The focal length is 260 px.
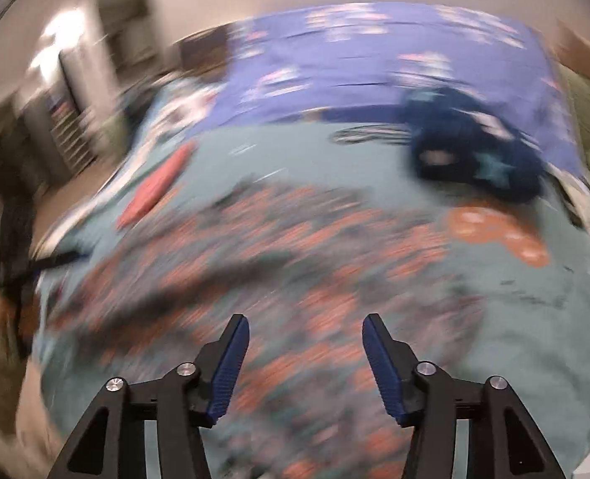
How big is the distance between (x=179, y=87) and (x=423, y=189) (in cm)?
125.3

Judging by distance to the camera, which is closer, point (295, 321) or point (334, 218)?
point (295, 321)

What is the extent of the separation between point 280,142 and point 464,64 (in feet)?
2.59

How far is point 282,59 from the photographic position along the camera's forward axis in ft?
3.07

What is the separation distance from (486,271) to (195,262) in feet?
1.01

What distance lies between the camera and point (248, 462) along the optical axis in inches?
4.95

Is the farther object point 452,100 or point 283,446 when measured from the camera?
point 452,100

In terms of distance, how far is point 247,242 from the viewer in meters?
0.28

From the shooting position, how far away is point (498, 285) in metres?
0.19

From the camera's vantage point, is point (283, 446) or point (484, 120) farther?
point (484, 120)

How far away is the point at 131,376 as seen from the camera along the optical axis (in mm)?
180

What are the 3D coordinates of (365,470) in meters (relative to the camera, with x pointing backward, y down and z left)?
(-0.113, 0.152, -0.045)

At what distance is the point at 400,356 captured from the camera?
0.08 m

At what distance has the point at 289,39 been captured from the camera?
36.30 inches

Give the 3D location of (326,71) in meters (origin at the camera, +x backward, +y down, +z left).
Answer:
(-0.802, -0.628, -0.110)

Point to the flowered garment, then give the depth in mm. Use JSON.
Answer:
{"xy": [304, 261], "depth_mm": 241}

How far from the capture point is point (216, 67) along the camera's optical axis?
109.4 cm

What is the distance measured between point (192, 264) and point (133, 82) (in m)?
3.79
